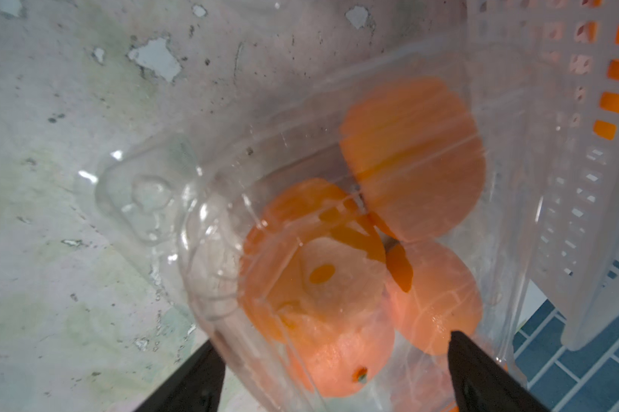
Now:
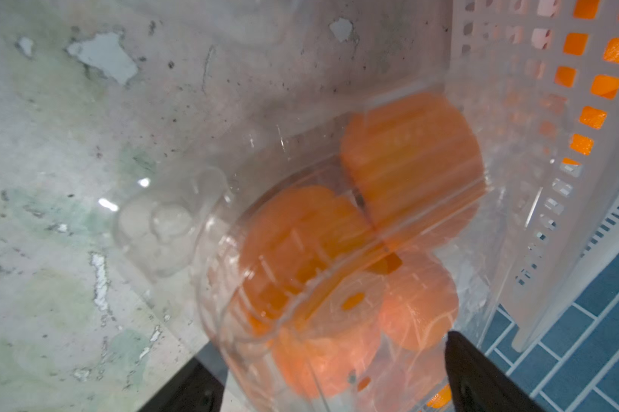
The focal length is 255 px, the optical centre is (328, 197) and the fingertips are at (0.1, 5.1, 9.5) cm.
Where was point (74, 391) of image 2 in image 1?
[136, 359]
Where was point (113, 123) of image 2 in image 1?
[163, 116]
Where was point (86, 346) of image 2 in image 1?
[144, 317]
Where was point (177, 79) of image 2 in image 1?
[212, 74]
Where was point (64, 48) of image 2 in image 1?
[126, 54]
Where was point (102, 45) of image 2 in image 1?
[153, 49]
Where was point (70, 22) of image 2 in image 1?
[130, 32]
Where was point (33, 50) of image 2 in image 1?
[104, 57]
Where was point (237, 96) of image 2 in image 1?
[264, 87]
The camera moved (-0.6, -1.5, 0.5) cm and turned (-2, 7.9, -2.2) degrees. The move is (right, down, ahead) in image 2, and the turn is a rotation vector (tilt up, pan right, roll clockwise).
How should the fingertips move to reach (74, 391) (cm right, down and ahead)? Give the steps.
Match in image 1: (136, 359)
Lens distortion: small
Without the rotation = (136, 359) rotated by (2, -7.9, 2.2) degrees = (73, 357)
Disparity in y = 357 − 391 = -34 px
Pixels from centre = 357 − 197 = 160 px
Depth = (focal length × move down − pixels from centre × move ahead) ÷ disparity = (255 × (-1.5) − 160 × 0.5) ÷ (-34) = (-382.5 − 80) ÷ (-34) = -462.5 ÷ (-34) = 13.6 cm
Right of the camera ≈ -13.7 cm
Down from the camera ≈ 9.7 cm
From the fingertips = (right, down, depth) − fingertips = (-13.7, 9.7, 13.6) − (0.1, 5.1, 9.5) = (-13.8, 4.6, 4.1) cm
If I closed now, would that point be between the fingertips? no
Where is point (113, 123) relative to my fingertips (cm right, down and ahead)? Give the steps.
Match in image 1: (163, 116)
Lens distortion: small
Without the rotation = (163, 116) rotated by (2, -7.9, 2.2) degrees = (109, 89)
Disparity in y = 89 − 123 = -34 px
Pixels from centre = 89 − 197 = -108 px
Depth = (focal length × move down − pixels from centre × move ahead) ÷ disparity = (255 × (-1.5) − (-108) × 0.5) ÷ (-34) = (-382.5 − (-54)) ÷ (-34) = -328.5 ÷ (-34) = 9.7 cm
Right of the camera ≈ -8.2 cm
Down from the camera ≈ -2.6 cm
From the fingertips = (right, down, depth) − fingertips = (-8.2, -2.6, 9.7) − (0.1, 5.1, 9.5) = (-8.3, -7.7, 0.2) cm
If I closed now, would that point be between the fingertips? no
